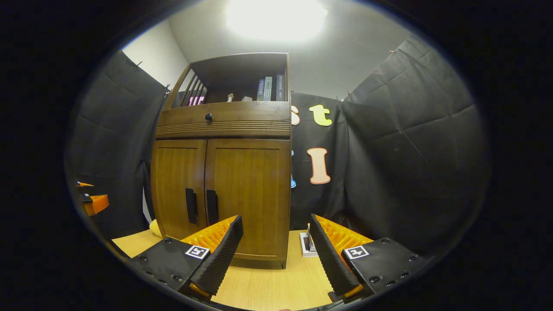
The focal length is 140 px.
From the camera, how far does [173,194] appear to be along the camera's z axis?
376 mm

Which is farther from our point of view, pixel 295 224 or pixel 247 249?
pixel 295 224

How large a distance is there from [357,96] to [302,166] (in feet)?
2.604

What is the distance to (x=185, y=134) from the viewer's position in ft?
1.325

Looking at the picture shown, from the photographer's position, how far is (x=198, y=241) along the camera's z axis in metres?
0.079

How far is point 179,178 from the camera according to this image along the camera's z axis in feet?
1.259

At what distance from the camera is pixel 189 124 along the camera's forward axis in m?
0.412

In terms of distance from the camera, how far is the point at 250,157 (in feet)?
1.334

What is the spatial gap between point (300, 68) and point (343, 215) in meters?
1.568

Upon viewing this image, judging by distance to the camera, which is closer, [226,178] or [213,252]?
[213,252]

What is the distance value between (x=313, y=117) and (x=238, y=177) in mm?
980

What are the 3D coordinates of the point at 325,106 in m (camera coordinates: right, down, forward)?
(0.462, -0.578, 1.197)

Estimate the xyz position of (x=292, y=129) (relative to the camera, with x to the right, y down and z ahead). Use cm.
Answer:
(12.2, -26.6, 109.2)

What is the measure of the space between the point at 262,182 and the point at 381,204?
67.7 cm

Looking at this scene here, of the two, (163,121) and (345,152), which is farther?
(345,152)

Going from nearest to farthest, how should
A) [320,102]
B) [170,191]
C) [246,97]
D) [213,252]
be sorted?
[213,252] < [170,191] < [246,97] < [320,102]

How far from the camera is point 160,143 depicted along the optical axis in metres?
0.391

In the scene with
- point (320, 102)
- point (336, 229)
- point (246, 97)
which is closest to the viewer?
point (336, 229)

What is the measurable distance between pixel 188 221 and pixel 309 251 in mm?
557

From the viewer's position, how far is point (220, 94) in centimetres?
79.7

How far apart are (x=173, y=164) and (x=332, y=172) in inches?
40.71

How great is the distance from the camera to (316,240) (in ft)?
0.367

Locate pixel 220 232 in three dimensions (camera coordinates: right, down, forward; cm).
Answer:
(-5.2, 7.6, 10.2)
